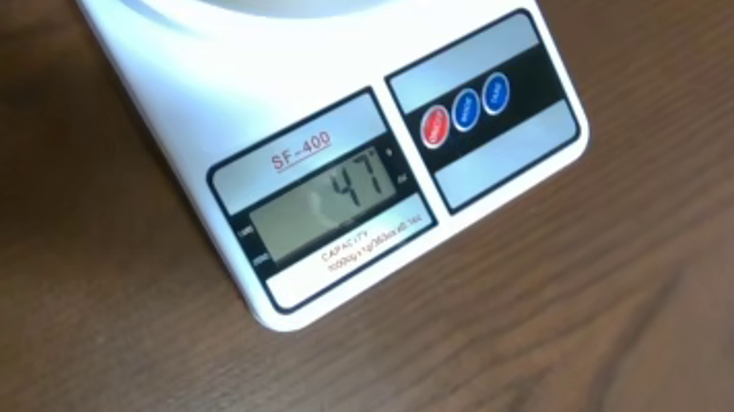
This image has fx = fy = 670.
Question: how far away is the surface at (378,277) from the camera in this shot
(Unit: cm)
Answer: 23.4 centimetres.

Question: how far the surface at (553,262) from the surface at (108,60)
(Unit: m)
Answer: It's about 0.186 metres.

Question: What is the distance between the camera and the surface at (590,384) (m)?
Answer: Estimated at 0.271 metres.

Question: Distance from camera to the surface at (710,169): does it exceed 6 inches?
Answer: Yes

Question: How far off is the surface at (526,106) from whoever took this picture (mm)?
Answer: I'd estimate 263 millimetres.

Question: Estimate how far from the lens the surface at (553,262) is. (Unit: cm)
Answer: Close to 27.5 centimetres.

